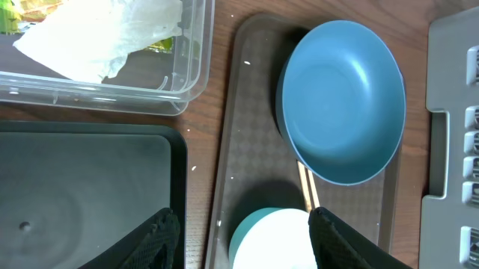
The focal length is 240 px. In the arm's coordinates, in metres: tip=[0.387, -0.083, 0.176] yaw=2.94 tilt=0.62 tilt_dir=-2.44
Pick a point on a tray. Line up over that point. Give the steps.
Tray: pixel (258, 185)
Going straight down, the gripper lands at: (171, 169)
Offset right in the picture ≈ 0.106 m
Offset up in the picture ≈ -0.025 m
Picture right, in the arm's axes = (cos(yaw), sin(yaw)) = (cos(2.94), sin(2.94)) = (-0.980, 0.200)
Picture up, in the arm's axes = (-sin(yaw), cos(yaw)) = (-0.200, -0.980)
Move = offset right × picture right + offset up × picture up = 0.106 × (-0.980, 0.200) + (-0.025) × (-0.200, -0.980) = (-0.099, 0.046) m
Target = tip + move = (0.387, -0.083) + (-0.099, 0.046) = (0.288, -0.037) m
Distance to move = √((-0.099)² + 0.046²) = 0.109 m
Lined up before moving (within 0.02 m)? 0.109 ≥ 0.02, so no
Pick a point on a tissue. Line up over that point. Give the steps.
Tissue: pixel (82, 42)
Going straight down, the gripper lands at: (171, 169)
Offset right in the picture ≈ -0.077 m
Offset up in the picture ≈ 0.108 m
Picture right, in the arm's axes = (cos(yaw), sin(yaw)) = (cos(2.94), sin(2.94)) = (-0.980, 0.200)
Picture up, in the arm's axes = (-sin(yaw), cos(yaw)) = (-0.200, -0.980)
Move = offset right × picture right + offset up × picture up = -0.077 × (-0.980, 0.200) + 0.108 × (-0.200, -0.980) = (0.054, -0.121) m
Target = tip + move = (0.387, -0.083) + (0.054, -0.121) = (0.441, -0.204) m
Distance to move = √(0.054² + (-0.121)²) = 0.133 m
Lined up before moving (within 0.02 m)? 0.133 ≥ 0.02, so no
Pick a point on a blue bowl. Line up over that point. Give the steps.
Blue bowl: pixel (341, 93)
Going straight down, the gripper lands at: (171, 169)
Offset right in the picture ≈ 0.237 m
Offset up in the picture ≈ 0.099 m
Picture right, in the arm's axes = (cos(yaw), sin(yaw)) = (cos(2.94), sin(2.94)) = (-0.980, 0.200)
Picture up, in the arm's axes = (-sin(yaw), cos(yaw)) = (-0.200, -0.980)
Move = offset right × picture right + offset up × picture up = 0.237 × (-0.980, 0.200) + 0.099 × (-0.200, -0.980) = (-0.252, -0.050) m
Target = tip + move = (0.387, -0.083) + (-0.252, -0.050) = (0.135, -0.133) m
Distance to move = √((-0.252)² + (-0.050)²) = 0.257 m
Lined up before moving (within 0.02 m)? 0.257 ≥ 0.02, so no
